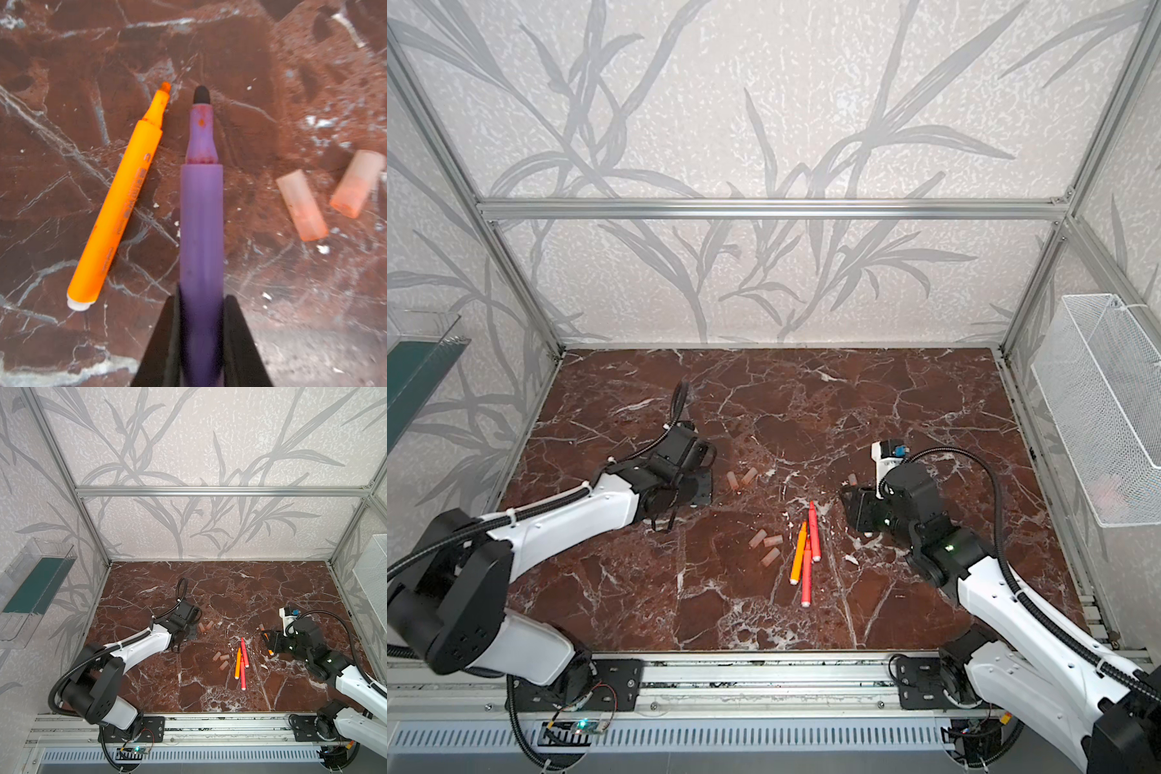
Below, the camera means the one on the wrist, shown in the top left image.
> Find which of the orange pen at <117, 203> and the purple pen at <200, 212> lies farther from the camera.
The orange pen.
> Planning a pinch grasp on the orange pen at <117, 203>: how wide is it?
Roughly 1.6 centimeters.
